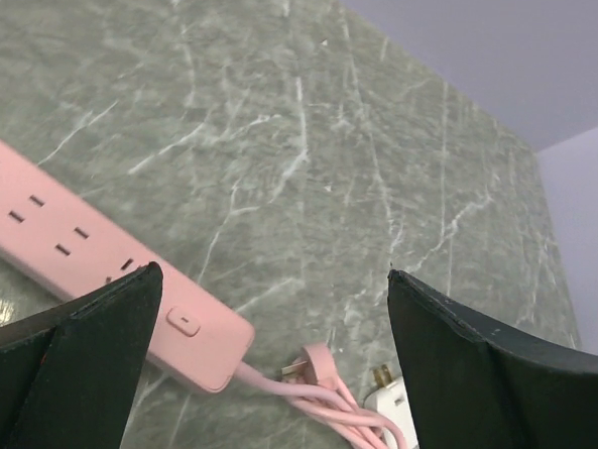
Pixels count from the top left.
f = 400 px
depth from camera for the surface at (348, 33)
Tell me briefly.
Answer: Roughly 520 mm.
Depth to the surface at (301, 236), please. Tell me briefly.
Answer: 363 mm.
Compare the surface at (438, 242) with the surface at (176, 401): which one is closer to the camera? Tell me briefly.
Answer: The closer one is the surface at (176, 401).
